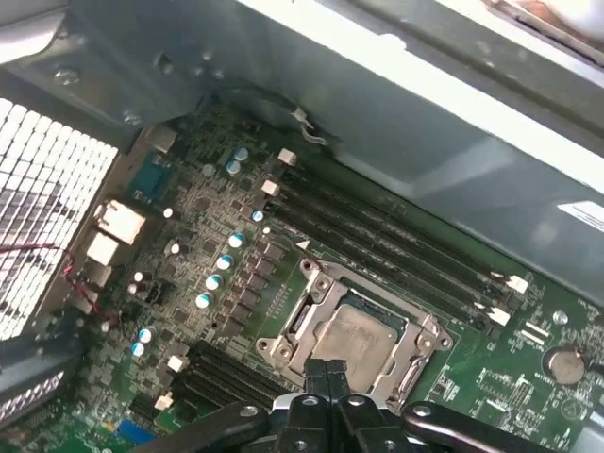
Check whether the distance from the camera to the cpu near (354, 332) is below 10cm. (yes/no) no
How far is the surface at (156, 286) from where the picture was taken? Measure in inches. Roughly 8.7in from the viewpoint.
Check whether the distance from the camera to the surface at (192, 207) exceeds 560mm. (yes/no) no
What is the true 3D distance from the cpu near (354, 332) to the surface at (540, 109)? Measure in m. Around 0.165m.
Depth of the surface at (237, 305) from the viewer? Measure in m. Somewhere near 0.222m.
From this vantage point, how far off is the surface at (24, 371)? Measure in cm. I'd estimate 19.1cm.
